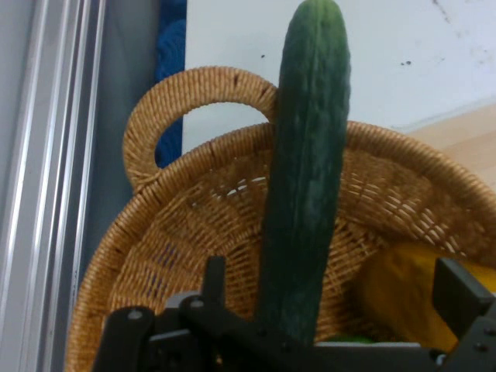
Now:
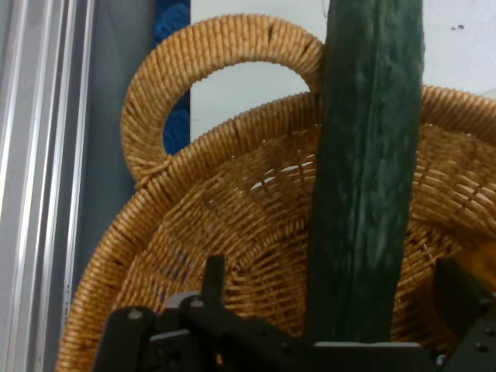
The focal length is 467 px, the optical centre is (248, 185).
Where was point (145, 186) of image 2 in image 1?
[140, 192]
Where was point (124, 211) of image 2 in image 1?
[124, 211]
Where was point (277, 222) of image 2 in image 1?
[247, 222]
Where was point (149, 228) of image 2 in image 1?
[143, 224]
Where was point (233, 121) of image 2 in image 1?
[210, 143]
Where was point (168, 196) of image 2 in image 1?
[159, 200]
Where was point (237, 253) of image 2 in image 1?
[215, 246]
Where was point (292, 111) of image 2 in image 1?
[255, 137]
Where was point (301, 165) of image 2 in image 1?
[267, 177]
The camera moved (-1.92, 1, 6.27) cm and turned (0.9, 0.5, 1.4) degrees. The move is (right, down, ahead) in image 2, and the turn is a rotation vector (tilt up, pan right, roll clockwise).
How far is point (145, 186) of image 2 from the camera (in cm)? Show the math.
In image 1: (140, 192)
Lens distortion: small
With the camera's turn undone = (140, 192) rotated by (-0.9, -0.5, -1.4) degrees = (136, 202)
Disparity in y = 202 - 186 = 16 px
Pixels from centre = 202 - 185 = 17 px
Depth = (focal length * move down - pixels from centre * move ahead) / disparity = (467 * 1 - 17 * 6.27) / 16 = (467 - 106.59) / 16 = 360.41 / 16 = 22.5 cm
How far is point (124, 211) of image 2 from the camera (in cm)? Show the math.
In image 1: (124, 211)
Lens distortion: small
With the camera's turn undone = (124, 211) rotated by (-0.9, -0.5, -1.4) degrees = (120, 222)
Disparity in y = 222 - 211 = 11 px
Pixels from centre = 222 - 185 = 37 px
Depth = (focal length * move down - pixels from centre * move ahead) / disparity = (467 * 1 - 37 * 6.27) / 11 = (467 - 231.99) / 11 = 235.01 / 11 = 21.4 cm
